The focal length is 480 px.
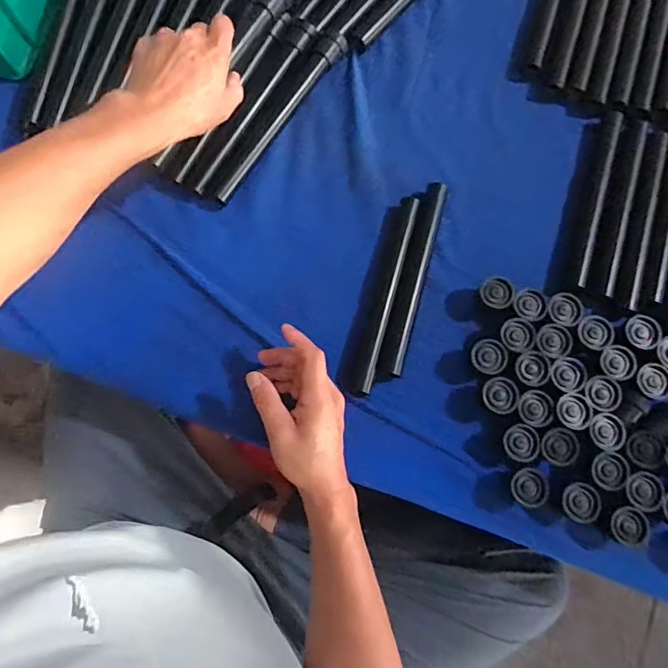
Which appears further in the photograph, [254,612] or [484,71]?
[484,71]

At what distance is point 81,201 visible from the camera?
39.5 cm

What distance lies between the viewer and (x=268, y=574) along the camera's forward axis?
0.543 m

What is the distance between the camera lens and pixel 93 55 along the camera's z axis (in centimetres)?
53.4

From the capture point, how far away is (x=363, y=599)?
1.363 ft

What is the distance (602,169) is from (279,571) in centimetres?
58.1

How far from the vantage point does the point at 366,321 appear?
51.8cm

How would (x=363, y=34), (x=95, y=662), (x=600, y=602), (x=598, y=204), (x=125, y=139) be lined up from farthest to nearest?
1. (x=600, y=602)
2. (x=363, y=34)
3. (x=598, y=204)
4. (x=125, y=139)
5. (x=95, y=662)

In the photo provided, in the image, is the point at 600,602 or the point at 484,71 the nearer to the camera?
the point at 484,71

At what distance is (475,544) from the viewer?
1.937 feet

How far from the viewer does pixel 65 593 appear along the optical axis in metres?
0.282

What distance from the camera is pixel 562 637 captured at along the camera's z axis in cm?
111.9

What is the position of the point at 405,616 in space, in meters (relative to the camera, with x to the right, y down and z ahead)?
(0.096, 0.381, 0.650)

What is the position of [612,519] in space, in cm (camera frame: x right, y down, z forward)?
(25.9, 17.3, 44.9)

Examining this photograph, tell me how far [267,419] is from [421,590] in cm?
38.1

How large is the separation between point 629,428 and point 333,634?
332 mm

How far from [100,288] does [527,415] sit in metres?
0.461

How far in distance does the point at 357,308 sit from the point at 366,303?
1.1 centimetres

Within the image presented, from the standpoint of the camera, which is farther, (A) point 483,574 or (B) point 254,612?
(A) point 483,574

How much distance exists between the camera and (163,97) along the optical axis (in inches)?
16.77

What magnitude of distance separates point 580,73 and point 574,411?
39.8 centimetres

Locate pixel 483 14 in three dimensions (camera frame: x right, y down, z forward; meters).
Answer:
(0.186, -0.397, 0.599)

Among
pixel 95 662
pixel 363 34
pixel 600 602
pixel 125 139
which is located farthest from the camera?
pixel 600 602
